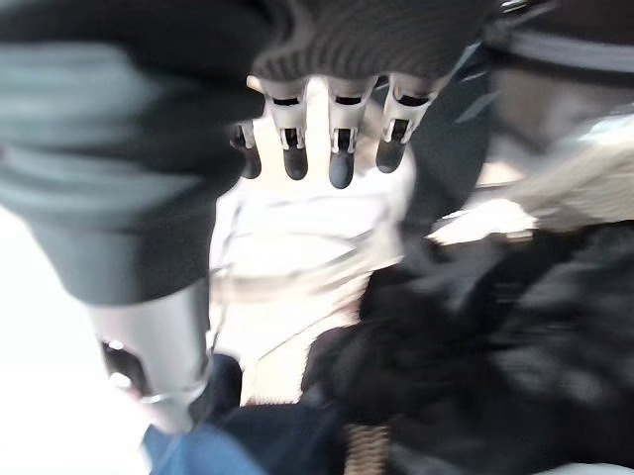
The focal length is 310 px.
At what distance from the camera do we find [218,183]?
0.198 feet

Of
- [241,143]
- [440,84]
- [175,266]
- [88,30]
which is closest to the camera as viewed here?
[88,30]

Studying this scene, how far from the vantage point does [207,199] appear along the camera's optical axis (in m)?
0.060

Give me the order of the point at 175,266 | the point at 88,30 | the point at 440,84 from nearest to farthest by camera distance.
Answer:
1. the point at 88,30
2. the point at 175,266
3. the point at 440,84

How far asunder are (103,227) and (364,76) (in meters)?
0.070

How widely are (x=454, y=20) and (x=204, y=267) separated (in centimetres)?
7.5

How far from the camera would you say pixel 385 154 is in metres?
0.164

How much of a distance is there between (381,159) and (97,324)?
15.0 centimetres

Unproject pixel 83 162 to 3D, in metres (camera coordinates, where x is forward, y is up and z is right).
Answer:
(0.049, 0.014, -0.034)

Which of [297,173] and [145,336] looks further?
[297,173]

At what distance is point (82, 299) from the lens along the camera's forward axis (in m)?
0.062

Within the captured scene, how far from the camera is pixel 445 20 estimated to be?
65 mm

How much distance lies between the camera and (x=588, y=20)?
199mm

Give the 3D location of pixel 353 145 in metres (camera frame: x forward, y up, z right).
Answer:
(0.173, 0.059, 0.028)

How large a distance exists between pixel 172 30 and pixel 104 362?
69 millimetres

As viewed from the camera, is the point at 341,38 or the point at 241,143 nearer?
the point at 341,38

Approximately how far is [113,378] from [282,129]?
0.426ft

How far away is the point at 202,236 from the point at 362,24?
5.3cm

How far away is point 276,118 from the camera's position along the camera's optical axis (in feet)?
0.498

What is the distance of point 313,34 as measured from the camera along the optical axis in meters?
0.062

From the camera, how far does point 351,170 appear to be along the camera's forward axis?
183 mm

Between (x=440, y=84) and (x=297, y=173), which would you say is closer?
(x=440, y=84)

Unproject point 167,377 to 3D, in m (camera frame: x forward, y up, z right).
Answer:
(0.075, -0.030, -0.032)
